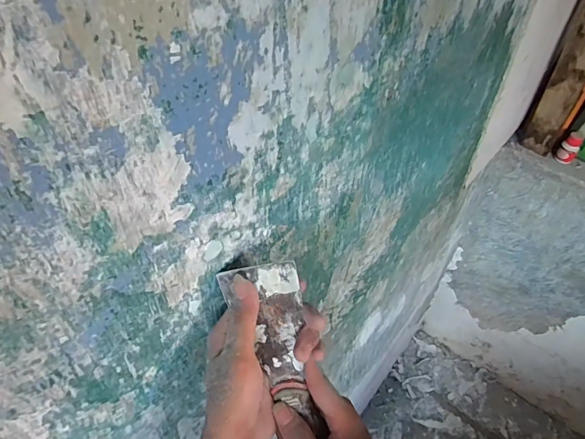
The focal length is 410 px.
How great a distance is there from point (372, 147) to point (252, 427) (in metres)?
0.276

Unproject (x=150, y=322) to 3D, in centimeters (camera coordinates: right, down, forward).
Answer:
(-9.3, 6.8, 28.2)

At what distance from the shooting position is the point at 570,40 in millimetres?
814

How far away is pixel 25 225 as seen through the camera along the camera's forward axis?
0.186m

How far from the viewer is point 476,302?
1360 mm

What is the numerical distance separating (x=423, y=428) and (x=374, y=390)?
215mm

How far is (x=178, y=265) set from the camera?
0.275 metres

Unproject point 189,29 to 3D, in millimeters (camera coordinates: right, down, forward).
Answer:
(-47, -88, 200)

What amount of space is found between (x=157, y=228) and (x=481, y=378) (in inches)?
63.10

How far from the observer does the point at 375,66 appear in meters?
0.342

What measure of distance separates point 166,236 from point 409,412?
4.910 ft

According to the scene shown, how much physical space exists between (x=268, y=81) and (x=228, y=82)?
33 mm

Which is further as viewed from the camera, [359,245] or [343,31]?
[359,245]

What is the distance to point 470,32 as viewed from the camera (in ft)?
1.567

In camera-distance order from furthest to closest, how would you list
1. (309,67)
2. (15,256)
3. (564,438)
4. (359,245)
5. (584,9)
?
1. (564,438)
2. (584,9)
3. (359,245)
4. (309,67)
5. (15,256)

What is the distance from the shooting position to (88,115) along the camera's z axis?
0.604 ft

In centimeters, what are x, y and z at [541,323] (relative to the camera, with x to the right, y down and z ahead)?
(77.6, 32.3, 121.1)

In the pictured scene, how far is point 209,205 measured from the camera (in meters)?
0.270

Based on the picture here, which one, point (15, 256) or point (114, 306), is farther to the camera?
point (114, 306)

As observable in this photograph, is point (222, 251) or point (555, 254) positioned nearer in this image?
point (222, 251)

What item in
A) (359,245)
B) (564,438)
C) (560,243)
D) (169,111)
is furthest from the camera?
(564,438)

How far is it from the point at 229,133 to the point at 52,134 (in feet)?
0.322

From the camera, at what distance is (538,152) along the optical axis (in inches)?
39.41
